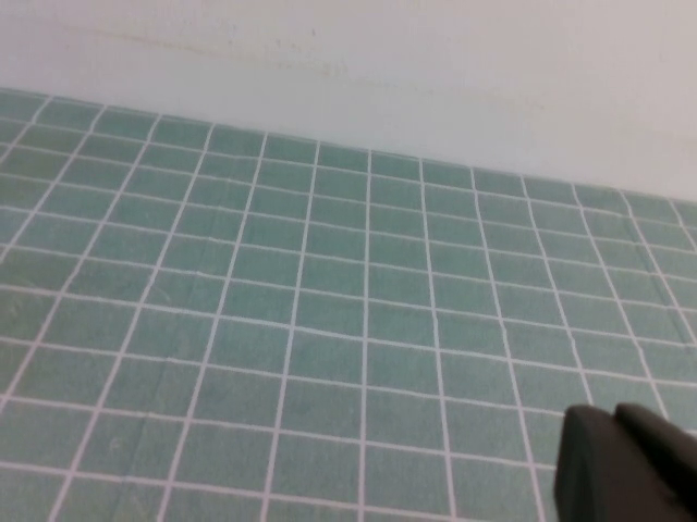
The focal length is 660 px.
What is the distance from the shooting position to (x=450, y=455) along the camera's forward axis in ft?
1.302

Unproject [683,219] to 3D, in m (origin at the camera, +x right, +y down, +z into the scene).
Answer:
(0.336, -0.050, 0.651)

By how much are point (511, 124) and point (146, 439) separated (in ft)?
1.440

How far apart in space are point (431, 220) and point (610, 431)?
1.578 feet

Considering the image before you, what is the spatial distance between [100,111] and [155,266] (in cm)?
22.1

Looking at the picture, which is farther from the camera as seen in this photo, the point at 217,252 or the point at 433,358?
the point at 217,252

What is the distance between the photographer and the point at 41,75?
0.613 meters

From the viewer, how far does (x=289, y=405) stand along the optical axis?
1.322 feet

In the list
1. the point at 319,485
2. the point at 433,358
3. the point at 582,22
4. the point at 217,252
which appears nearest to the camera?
the point at 319,485

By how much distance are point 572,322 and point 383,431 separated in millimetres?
194

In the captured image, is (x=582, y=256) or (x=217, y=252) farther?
(x=582, y=256)

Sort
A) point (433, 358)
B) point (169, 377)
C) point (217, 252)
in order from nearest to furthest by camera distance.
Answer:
point (169, 377), point (433, 358), point (217, 252)

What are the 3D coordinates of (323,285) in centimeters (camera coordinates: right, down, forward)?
(-1.2, 1.1, 48.8)

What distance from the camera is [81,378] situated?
39.0cm

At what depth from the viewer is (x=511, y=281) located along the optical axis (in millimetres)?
532

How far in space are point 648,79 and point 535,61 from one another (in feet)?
0.340

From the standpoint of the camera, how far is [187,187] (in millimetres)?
547

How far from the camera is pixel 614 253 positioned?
1.921ft

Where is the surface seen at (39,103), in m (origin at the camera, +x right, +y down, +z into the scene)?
(-0.273, -0.152, 0.604)

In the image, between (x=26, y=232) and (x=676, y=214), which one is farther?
(x=676, y=214)

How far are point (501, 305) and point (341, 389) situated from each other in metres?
0.160

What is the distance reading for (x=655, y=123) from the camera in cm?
61.9

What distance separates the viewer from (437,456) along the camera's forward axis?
0.395 metres
